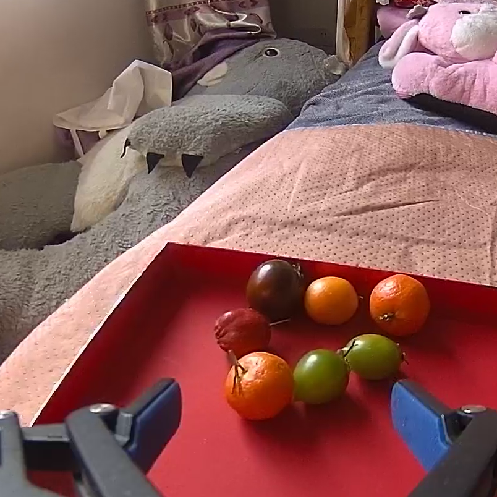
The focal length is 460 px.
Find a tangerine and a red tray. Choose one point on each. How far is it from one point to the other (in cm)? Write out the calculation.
Tangerine: at (260, 379), depth: about 23.7 cm
Red tray: at (335, 457), depth: about 23.6 cm
Gap across the image: about 6.0 cm
Depth gap = 23.7 - 23.6 = 0.1 cm
Total distance = sqrt(gap across the image^2 + depth gap^2) = sqrt(6.0^2 + 0.1^2) = 6.0 cm
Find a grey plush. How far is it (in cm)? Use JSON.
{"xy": [23, 208], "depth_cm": 85.9}
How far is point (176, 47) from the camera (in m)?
1.377
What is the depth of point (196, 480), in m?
0.222
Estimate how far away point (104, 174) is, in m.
0.893
